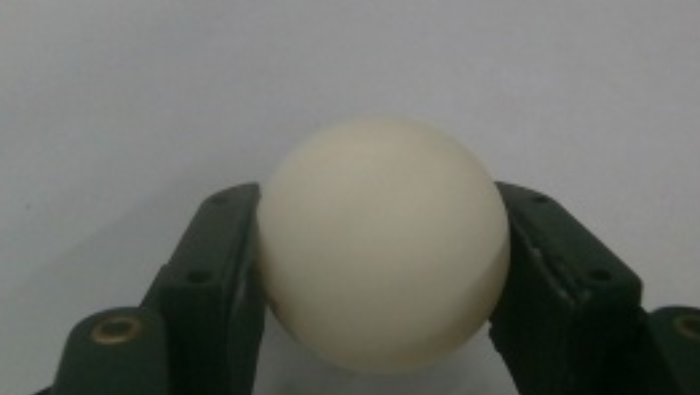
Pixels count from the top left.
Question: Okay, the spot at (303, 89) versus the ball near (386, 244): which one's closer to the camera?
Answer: Should be the ball near (386, 244).

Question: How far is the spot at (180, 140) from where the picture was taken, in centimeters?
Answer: It's about 13.2 cm away.

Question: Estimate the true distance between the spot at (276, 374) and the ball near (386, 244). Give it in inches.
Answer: Roughly 2.2 in in a straight line.

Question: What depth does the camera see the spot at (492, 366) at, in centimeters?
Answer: About 12.0 cm from the camera.

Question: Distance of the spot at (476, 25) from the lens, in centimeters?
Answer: It's about 16.0 cm away.

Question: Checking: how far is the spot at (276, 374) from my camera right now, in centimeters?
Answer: Approximately 11.3 cm.

